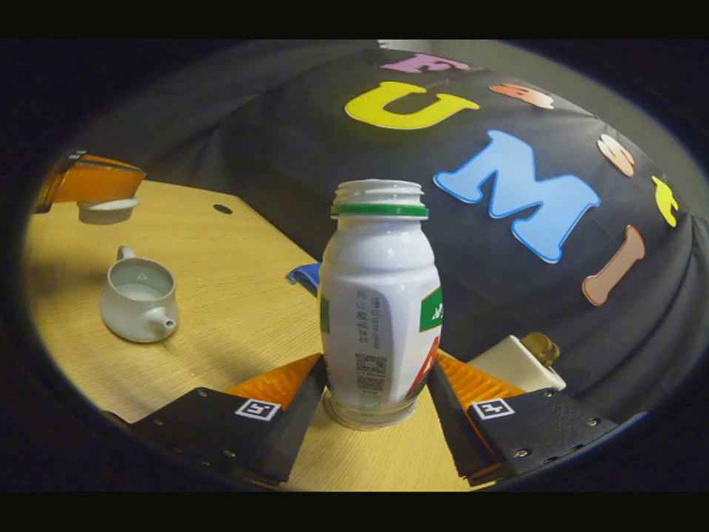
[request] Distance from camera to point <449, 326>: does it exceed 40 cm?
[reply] Yes
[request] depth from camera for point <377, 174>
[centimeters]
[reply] Maybe 53.5 cm.
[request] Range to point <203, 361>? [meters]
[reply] I'd say 0.163 m.
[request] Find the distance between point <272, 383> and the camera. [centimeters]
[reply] I'd estimate 9.9 cm.
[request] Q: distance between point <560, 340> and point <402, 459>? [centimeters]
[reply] 51.8 cm
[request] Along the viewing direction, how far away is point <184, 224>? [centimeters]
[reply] Estimated at 35.8 cm.
